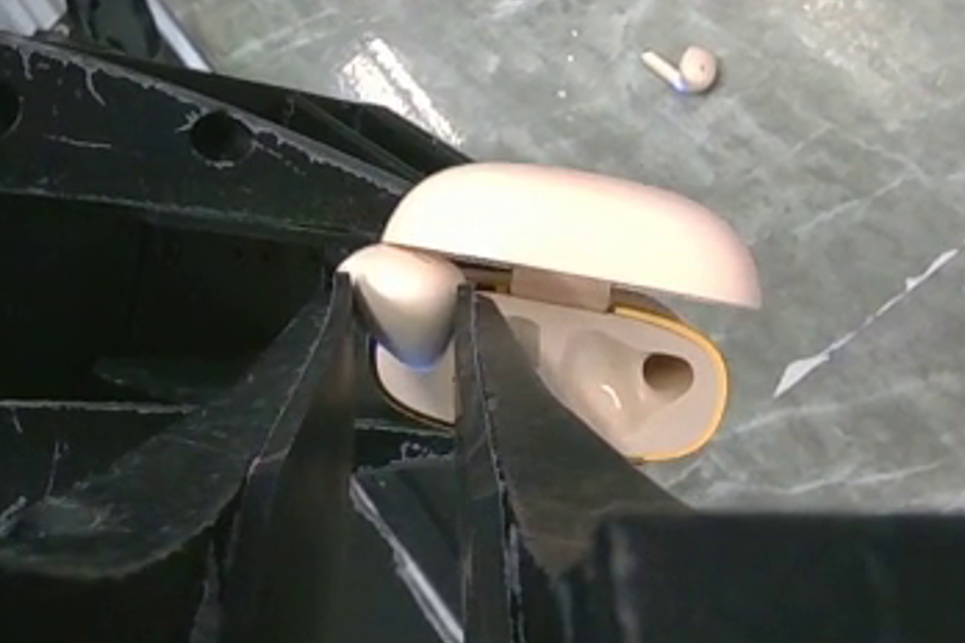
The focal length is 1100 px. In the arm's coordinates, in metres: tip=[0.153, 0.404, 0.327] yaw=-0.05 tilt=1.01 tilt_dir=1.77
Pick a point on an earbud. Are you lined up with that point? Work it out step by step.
Earbud: pixel (406, 289)
Spot straight below the gripper: (720, 288)
Gap right in the picture ≈ 0.002 m
Gap up in the picture ≈ 0.004 m
Picture right, in the arm's axes = (cos(yaw), sin(yaw)) = (cos(-0.05), sin(-0.05)) = (0.999, -0.050)
Picture up, in the arm's axes = (-sin(yaw), cos(yaw)) = (0.050, 0.999)
Move = gap right * picture right + gap up * picture up = 0.002 * (0.999, -0.050) + 0.004 * (0.050, 0.999) = (0.002, 0.004) m
Goal = tip + move = (0.153, 0.404) + (0.002, 0.004) = (0.155, 0.408) m
Distance to move = sqrt(0.002^2 + 0.004^2) = 0.004 m
Lined up (within 0.02 m)? 0.004 < 0.02, so yes
